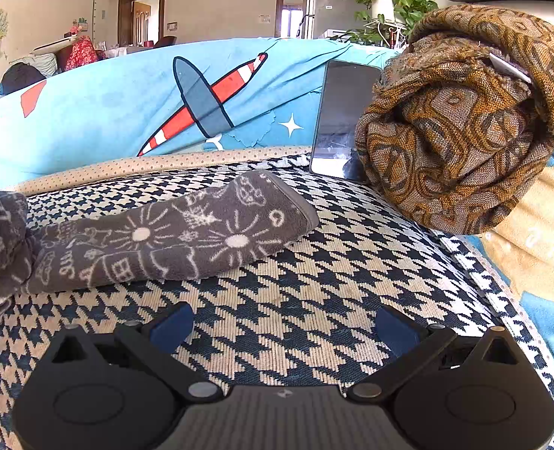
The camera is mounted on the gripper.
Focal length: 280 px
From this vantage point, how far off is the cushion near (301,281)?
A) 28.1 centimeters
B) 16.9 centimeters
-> B
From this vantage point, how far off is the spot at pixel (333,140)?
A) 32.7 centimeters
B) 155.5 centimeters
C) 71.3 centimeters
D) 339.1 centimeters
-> A
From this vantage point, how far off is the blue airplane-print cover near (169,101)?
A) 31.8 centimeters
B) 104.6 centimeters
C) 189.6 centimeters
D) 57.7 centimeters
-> A
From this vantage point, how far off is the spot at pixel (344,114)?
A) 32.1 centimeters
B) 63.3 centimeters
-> A
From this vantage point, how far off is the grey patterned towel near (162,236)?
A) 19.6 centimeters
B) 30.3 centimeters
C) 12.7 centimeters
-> A
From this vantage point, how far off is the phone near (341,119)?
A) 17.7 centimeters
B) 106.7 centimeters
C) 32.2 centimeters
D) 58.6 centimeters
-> C
